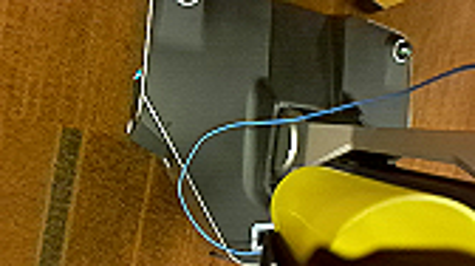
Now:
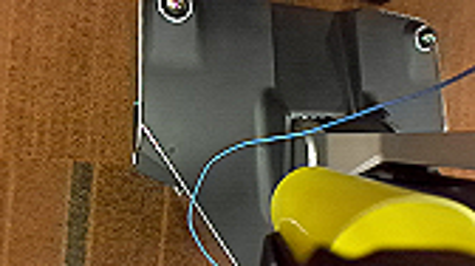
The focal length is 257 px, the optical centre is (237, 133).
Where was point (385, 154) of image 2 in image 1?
[355, 143]
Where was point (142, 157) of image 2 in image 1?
[140, 127]
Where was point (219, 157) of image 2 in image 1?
[210, 134]
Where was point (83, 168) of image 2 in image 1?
[71, 133]
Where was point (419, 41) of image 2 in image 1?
[397, 53]
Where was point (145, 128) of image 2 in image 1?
[146, 100]
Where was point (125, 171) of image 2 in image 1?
[114, 140]
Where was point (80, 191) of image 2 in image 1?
[67, 155]
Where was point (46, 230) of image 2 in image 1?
[30, 190]
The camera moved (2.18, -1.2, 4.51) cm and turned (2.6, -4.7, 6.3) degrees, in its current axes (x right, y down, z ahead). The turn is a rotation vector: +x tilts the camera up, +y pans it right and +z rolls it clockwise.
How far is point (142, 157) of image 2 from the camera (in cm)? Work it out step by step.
In image 1: (140, 127)
Lens distortion: small
Corrected for the turn = (140, 127) rotated by (-2.6, 4.7, -6.3) degrees = (164, 148)
Shift in x = 164 − 142 = 22 px
Pixels from centre = 164 − 237 = -73 px
Depth = (focal length × move right − pixels from centre × move ahead) / shift = (257 × 2.18 − (-73) × 4.51) / 22 = (560.26 − (-329.23)) / 22 = 889.49 / 22 = 40.4 cm
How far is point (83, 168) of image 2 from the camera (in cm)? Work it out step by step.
In image 1: (71, 133)
Lens distortion: small
Corrected for the turn = (71, 133) rotated by (-2.6, 4.7, -6.3) degrees = (101, 161)
Shift in x = 101 − 83 = 18 px
Pixels from centre = 101 − 237 = -136 px
Depth = (focal length × move right − pixels from centre × move ahead) / shift = (257 × 2.18 − (-136) × 4.51) / 18 = (560.26 − (-613.36)) / 18 = 1173.62 / 18 = 65.2 cm
